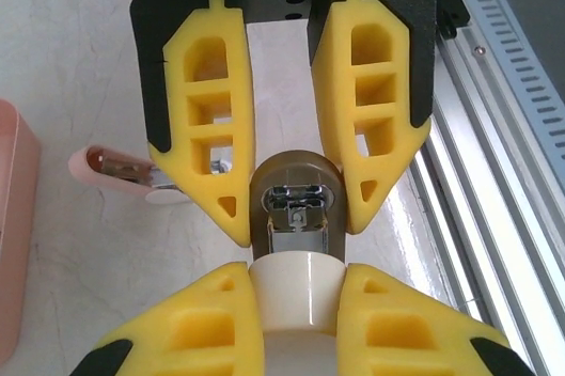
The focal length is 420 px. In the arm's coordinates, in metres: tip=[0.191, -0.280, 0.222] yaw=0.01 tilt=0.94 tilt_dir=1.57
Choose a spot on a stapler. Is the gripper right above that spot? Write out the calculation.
Stapler: at (295, 241)
Where the gripper would land: (292, 336)
Gap right in the image: about -0.001 m
Gap up in the image: about 0.011 m
Image right, in the arm's axes = (cos(yaw), sin(yaw)) = (cos(0.01), sin(0.01)) = (1.000, 0.010)
Image up, in the arm's axes = (-sin(yaw), cos(yaw)) = (-0.010, 1.000)
Move = gap right * image right + gap up * image up = -0.001 * (1.000, 0.010) + 0.011 * (-0.010, 1.000) = (-0.001, 0.011) m
Goal = tip + move = (0.191, -0.280) + (-0.001, 0.011) = (0.190, -0.269) m
Length of the move = sqrt((-0.001)^2 + 0.011^2) = 0.011 m
Lined up (within 0.02 m)? 0.011 < 0.02, so yes
